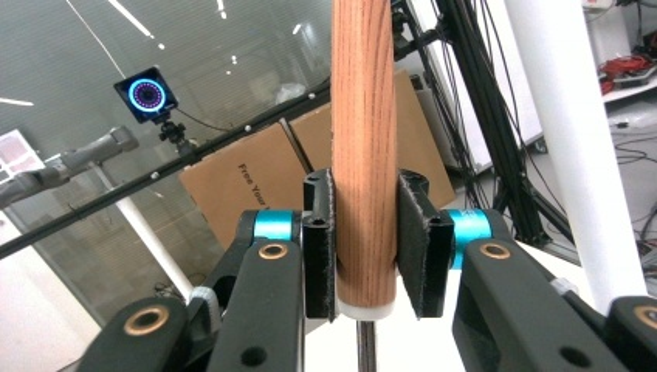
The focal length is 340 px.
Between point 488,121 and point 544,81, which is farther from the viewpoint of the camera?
point 488,121

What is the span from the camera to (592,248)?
0.425 feet

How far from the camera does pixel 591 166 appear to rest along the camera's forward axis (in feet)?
0.390

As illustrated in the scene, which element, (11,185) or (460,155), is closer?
(460,155)

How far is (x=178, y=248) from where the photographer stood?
2.707 metres

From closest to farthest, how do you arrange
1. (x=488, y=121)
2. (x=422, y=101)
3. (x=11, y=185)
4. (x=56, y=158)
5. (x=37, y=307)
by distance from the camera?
(x=488, y=121) < (x=11, y=185) < (x=56, y=158) < (x=422, y=101) < (x=37, y=307)

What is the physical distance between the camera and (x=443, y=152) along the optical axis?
2.228 m

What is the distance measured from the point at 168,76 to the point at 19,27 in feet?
3.023

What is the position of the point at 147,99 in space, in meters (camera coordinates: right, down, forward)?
(-0.539, -0.254, 0.996)

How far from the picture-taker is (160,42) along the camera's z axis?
246.0 centimetres

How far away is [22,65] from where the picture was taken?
2.260m

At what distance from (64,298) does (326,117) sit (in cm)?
240.1

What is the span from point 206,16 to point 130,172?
1313 mm

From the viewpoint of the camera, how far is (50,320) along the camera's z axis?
8.219 ft

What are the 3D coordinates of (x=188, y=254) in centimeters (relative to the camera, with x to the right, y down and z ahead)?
(-114.7, 56.9, 273.4)

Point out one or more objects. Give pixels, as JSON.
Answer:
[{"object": "wooden handle", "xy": [364, 155]}]

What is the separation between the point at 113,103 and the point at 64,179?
2.998ft

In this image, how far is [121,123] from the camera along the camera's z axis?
8.135ft
